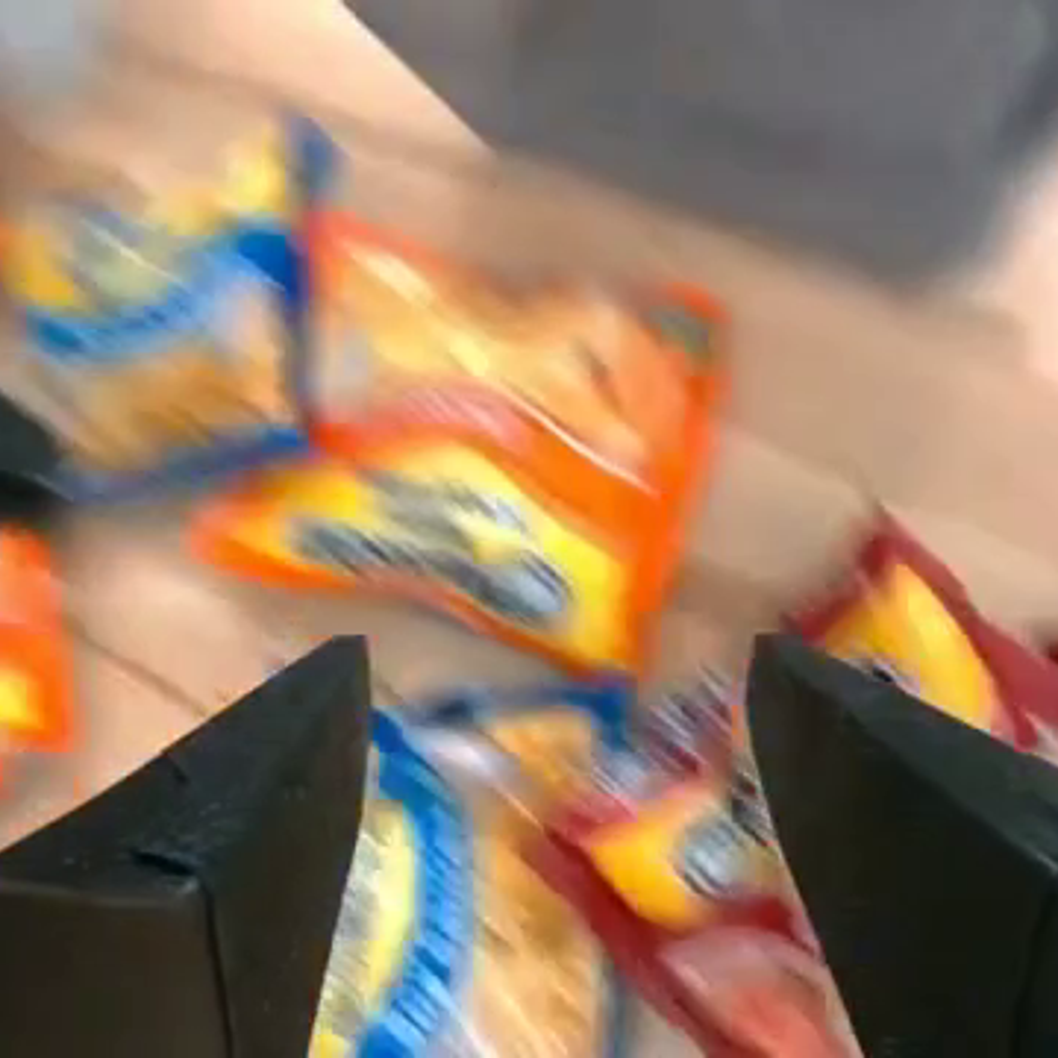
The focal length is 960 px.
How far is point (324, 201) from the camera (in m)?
0.332
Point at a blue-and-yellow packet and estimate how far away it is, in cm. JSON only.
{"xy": [154, 274], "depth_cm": 32.2}
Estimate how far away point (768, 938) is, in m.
0.227
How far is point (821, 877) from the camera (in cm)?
9.1
